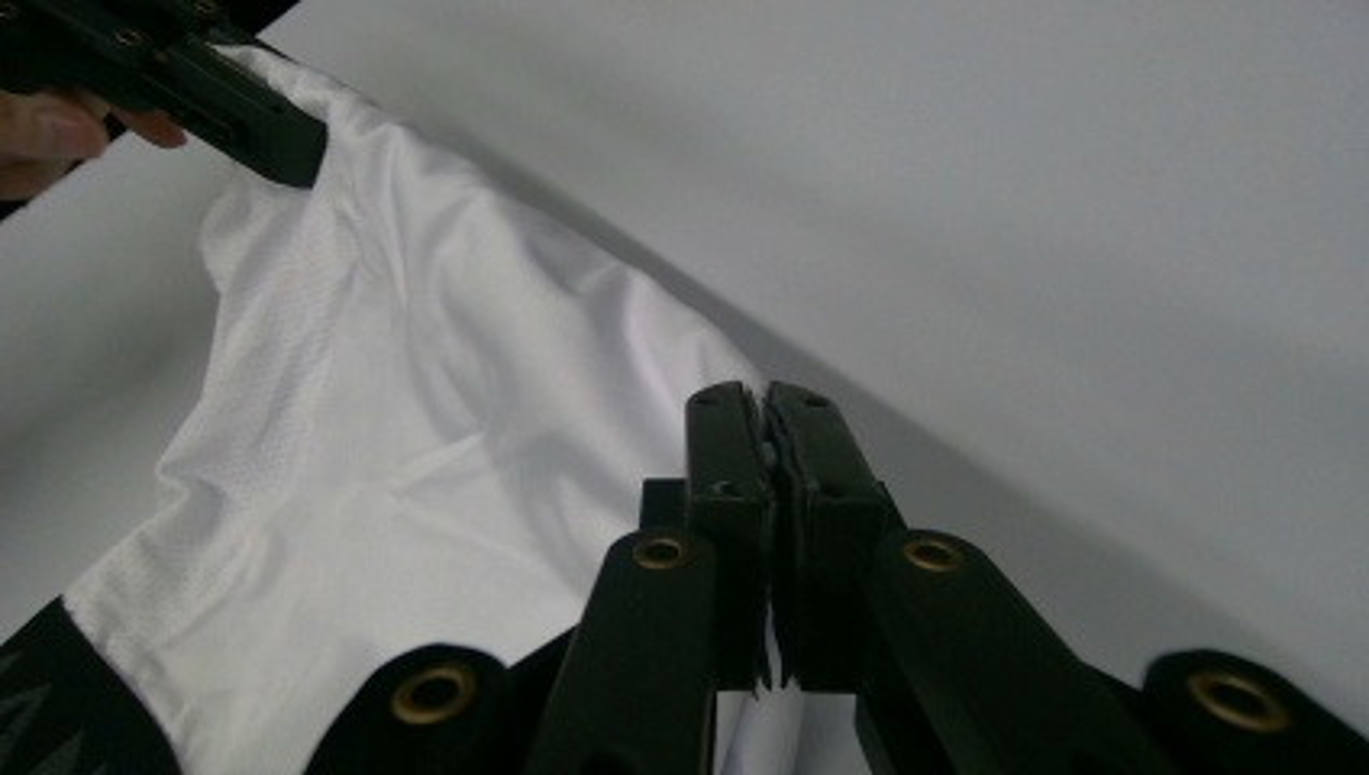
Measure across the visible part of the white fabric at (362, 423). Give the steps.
True size ≈ 16.4 cm
Edges: (168, 728), (505, 200)
Size in the image = √((505 − 168)² + (728 − 200)²) = 626 px
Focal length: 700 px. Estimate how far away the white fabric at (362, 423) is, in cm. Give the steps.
Distance from the camera = focal length × true size ÷ size in the image = 700 × 16.4 ÷ 626 = 18.3 cm
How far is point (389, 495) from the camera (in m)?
0.193
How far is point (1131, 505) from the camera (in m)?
0.145
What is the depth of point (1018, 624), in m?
0.060
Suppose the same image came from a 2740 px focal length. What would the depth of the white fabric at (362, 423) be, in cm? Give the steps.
Distance from the camera = focal length × true size ÷ size in the image = 2740 × 16.4 ÷ 626 = 71.8 cm
